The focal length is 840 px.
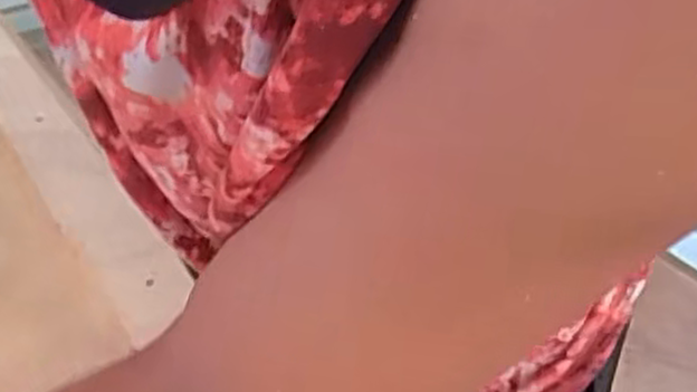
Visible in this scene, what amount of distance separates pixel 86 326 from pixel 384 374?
465 mm

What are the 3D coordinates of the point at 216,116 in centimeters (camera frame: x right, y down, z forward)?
(-3.8, -2.3, 23.6)

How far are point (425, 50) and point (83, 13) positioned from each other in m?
0.119

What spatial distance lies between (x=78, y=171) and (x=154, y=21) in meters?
0.639

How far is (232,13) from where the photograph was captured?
0.659 ft

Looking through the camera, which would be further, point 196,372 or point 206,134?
point 196,372

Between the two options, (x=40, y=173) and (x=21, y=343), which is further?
(x=40, y=173)

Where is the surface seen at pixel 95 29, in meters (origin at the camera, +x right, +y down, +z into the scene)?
(-0.073, -0.048, 0.235)

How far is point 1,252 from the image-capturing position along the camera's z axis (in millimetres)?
751

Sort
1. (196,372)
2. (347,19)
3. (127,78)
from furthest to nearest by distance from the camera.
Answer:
1. (196,372)
2. (127,78)
3. (347,19)

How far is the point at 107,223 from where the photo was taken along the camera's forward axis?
2.481ft

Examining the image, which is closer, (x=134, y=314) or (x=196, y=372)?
(x=196, y=372)

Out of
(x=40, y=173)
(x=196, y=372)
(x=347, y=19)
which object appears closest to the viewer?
(x=347, y=19)

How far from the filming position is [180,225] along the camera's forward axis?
1.193 feet

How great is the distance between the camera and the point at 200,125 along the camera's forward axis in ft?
0.807

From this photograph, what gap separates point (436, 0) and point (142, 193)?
0.710ft

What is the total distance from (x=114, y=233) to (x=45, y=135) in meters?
0.198

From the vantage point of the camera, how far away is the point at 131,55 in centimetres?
22.7

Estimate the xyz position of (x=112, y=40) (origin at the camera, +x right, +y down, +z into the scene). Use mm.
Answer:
(-66, -44, 230)

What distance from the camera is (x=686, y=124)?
0.532ft

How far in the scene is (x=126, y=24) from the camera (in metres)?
0.225

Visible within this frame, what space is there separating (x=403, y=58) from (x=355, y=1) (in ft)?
0.063

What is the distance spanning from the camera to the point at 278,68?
181 millimetres
